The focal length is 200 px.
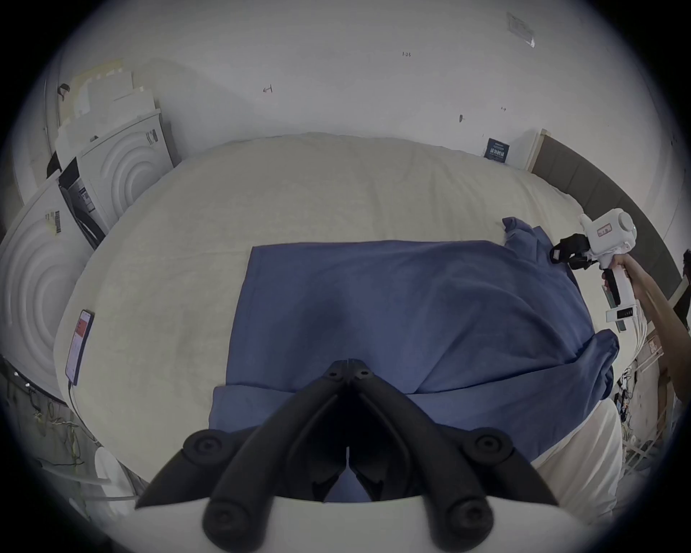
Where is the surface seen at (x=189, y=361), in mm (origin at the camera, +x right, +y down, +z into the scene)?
(-184, 99, 182)

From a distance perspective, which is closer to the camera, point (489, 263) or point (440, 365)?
point (440, 365)

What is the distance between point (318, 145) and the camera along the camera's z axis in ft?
2.099

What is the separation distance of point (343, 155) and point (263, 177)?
25.9 centimetres

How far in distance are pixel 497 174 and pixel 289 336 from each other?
92.9 centimetres

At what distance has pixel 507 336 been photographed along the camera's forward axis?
7.86 inches

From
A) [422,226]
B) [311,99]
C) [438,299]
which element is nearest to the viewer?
[438,299]

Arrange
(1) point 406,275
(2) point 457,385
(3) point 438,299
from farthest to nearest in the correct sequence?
(1) point 406,275
(3) point 438,299
(2) point 457,385

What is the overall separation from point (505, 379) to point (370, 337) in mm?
169

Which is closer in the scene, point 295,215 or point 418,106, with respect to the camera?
point 295,215

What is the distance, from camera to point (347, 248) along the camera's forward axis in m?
0.287

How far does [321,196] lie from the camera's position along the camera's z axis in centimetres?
38.5

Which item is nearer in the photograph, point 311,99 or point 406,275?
point 406,275

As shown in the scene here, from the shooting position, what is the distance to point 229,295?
9.45 inches

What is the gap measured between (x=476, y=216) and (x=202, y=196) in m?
0.651

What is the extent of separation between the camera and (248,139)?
2.728ft

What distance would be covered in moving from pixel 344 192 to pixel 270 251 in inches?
8.25

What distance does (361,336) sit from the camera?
20.8 centimetres

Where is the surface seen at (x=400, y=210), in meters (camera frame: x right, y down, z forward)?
(0.102, -0.127, 0.365)

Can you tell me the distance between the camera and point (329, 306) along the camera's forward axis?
232mm

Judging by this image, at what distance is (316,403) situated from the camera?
0.229 feet

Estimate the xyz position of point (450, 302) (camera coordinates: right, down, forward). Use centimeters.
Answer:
(12.8, 3.1, 23.0)

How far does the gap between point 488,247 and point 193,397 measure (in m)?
0.477
